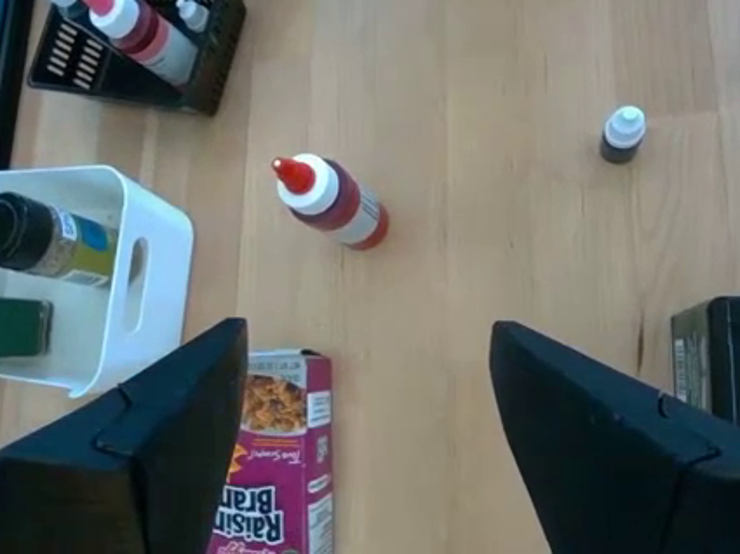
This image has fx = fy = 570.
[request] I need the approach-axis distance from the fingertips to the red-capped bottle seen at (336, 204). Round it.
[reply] 17 cm
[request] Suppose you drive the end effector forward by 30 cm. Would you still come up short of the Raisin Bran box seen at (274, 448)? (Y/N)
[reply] N
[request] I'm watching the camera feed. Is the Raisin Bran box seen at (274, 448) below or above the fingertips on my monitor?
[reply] below
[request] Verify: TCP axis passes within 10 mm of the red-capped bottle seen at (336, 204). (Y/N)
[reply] N
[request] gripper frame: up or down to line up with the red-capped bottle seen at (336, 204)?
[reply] down
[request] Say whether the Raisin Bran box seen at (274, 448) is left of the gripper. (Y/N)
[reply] Y
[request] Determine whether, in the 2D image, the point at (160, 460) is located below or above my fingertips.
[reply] below
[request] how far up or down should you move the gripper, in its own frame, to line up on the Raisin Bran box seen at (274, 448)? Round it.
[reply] down by 15 cm
